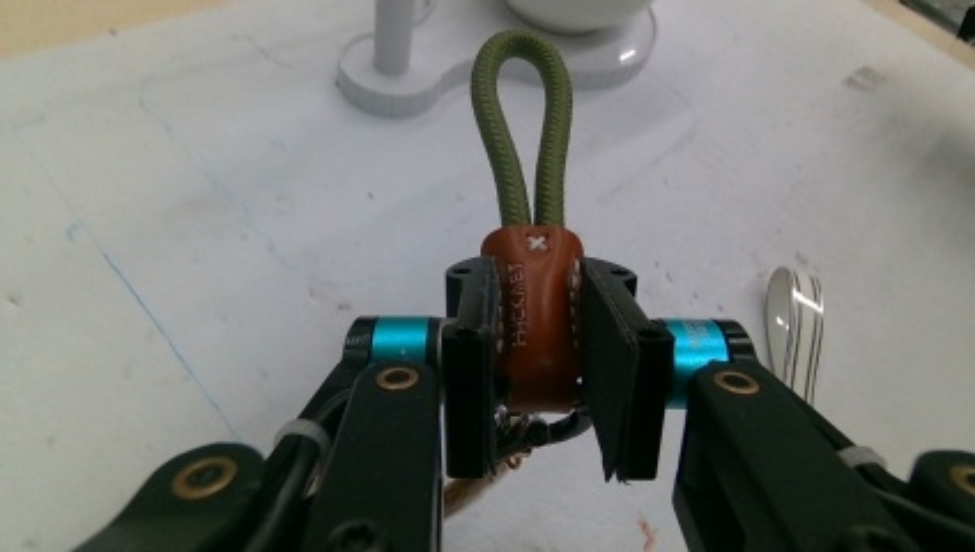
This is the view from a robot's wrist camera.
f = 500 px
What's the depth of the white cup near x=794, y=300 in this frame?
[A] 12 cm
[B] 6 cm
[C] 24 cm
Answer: C
